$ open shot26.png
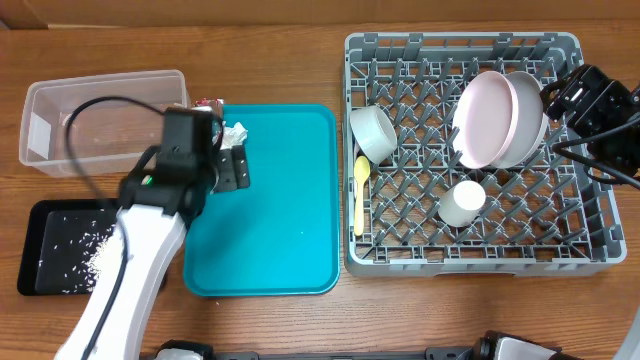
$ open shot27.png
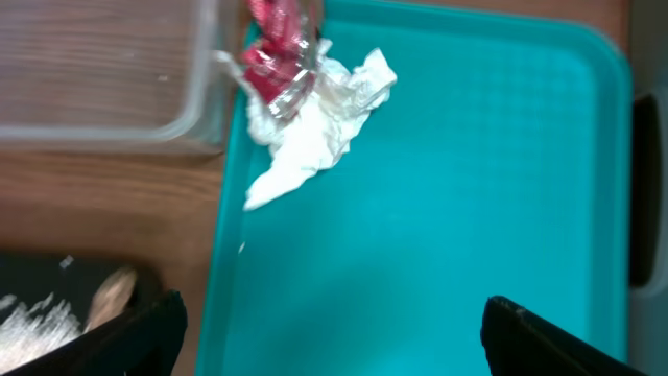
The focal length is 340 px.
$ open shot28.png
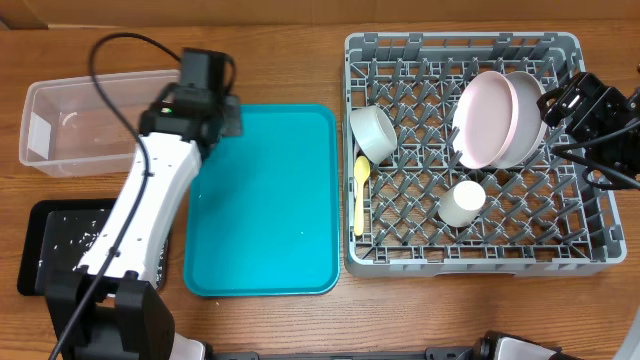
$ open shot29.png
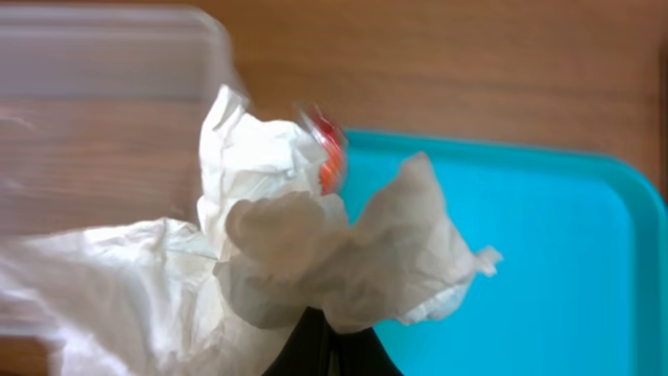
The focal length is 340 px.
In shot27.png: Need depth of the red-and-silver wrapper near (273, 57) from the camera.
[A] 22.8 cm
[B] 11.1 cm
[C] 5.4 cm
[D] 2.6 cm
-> [A] 22.8 cm
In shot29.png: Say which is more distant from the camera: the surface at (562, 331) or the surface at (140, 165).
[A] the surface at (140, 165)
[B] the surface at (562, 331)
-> [A] the surface at (140, 165)
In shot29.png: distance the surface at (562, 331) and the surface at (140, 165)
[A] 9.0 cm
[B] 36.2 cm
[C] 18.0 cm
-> [B] 36.2 cm
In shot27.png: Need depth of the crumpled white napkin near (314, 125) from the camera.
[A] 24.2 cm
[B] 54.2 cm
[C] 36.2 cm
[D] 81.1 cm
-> [A] 24.2 cm
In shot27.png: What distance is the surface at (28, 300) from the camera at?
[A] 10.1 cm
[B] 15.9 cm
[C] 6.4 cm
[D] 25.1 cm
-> [D] 25.1 cm
